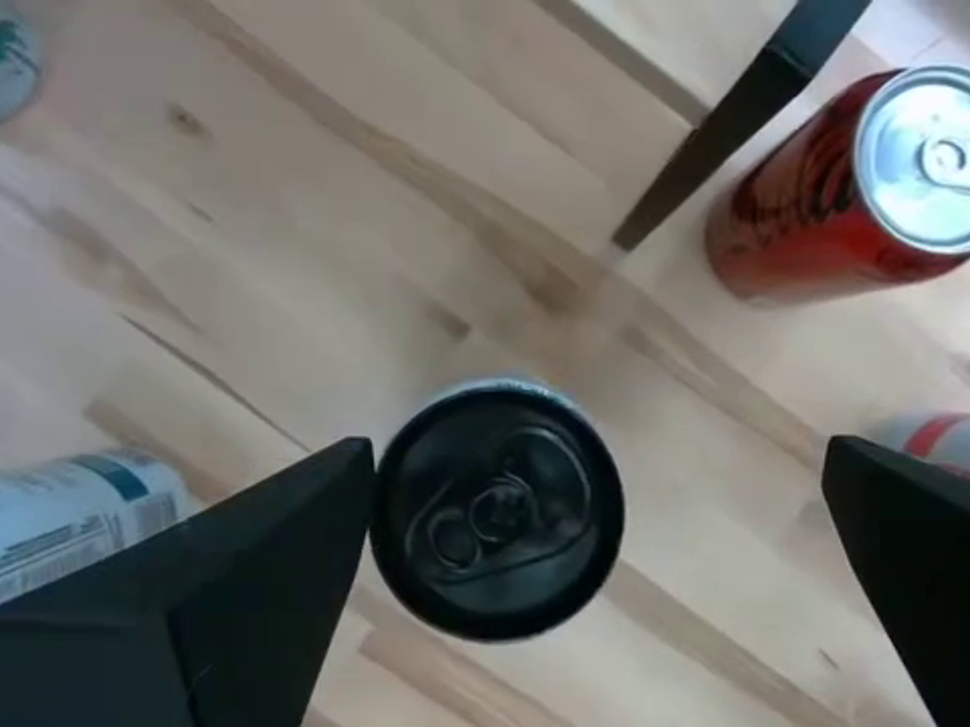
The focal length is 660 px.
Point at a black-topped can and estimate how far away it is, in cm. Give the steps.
Location: (498, 511)
Edges: (497, 382), (497, 641)
Size in pixels = 641 - 382 = 259 px
Real size ~ 5.5 cm
Distance from the camera = focal length * real size / size in pixels = 660 * 5.5 / 259 = 14.0 cm
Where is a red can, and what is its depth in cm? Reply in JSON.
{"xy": [890, 170], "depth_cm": 18.3}
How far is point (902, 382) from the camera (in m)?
0.308
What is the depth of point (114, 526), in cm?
22.4
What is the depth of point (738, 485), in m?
0.301
